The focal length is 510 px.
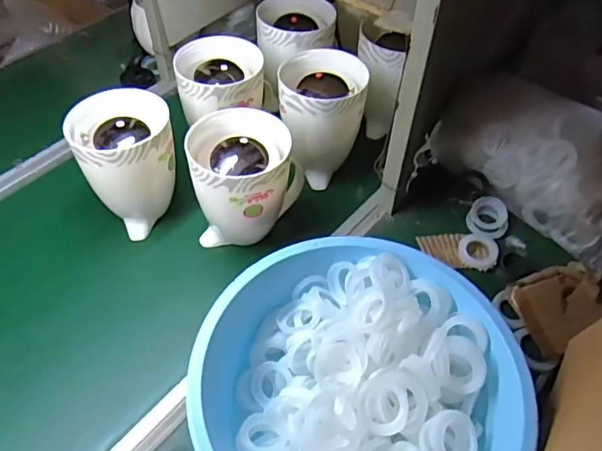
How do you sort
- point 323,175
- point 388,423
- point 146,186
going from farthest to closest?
point 323,175 → point 146,186 → point 388,423

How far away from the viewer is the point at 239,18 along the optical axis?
118.3 centimetres

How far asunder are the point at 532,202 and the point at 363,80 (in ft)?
1.154

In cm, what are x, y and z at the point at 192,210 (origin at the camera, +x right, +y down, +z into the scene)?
(-18.8, -2.6, 87.6)

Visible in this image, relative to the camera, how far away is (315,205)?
925mm

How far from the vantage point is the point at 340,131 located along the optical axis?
865mm

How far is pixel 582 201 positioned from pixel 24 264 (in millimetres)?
888

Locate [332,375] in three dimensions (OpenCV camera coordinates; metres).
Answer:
(0.037, 0.180, 0.611)

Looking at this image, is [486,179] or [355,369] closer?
[355,369]

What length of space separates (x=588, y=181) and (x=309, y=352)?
1.711ft

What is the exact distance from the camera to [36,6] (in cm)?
181.2

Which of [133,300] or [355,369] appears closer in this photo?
[355,369]

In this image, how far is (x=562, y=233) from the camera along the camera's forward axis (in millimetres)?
842

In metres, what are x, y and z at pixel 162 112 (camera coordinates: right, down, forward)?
(-0.215, -0.175, 0.781)

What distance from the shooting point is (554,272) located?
780 mm

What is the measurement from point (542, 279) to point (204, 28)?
2.837ft

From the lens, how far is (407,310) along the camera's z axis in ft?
2.036

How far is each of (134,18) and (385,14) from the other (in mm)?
657

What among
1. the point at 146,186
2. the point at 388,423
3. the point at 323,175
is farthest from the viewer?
the point at 323,175

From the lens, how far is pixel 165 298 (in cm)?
84.3

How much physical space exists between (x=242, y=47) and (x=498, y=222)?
21.17 inches

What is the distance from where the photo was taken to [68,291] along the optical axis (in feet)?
2.626
